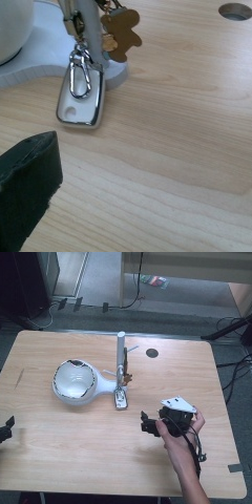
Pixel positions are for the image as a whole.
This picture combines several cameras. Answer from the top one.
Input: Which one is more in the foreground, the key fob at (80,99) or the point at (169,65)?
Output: The key fob at (80,99)
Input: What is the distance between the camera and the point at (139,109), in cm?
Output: 22.8 cm
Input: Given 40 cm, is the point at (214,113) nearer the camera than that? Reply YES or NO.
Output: YES
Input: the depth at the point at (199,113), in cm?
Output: 21.6 cm
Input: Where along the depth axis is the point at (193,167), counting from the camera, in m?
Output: 0.185 m
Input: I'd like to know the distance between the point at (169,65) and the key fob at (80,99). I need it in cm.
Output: 11.1 cm
